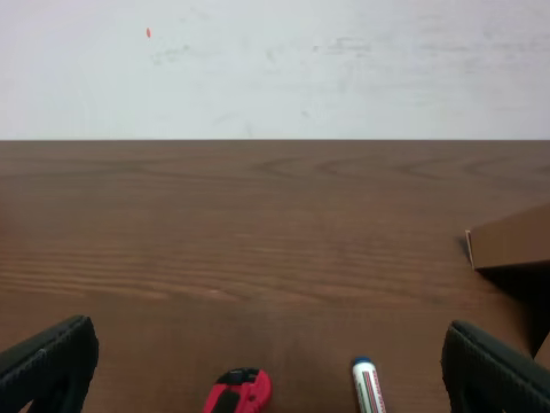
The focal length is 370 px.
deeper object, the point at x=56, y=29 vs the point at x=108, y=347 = the point at x=56, y=29
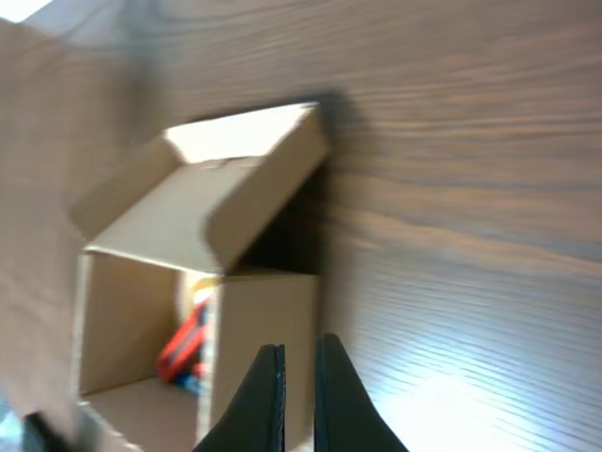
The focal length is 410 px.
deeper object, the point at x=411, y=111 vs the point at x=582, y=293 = the point at x=411, y=111
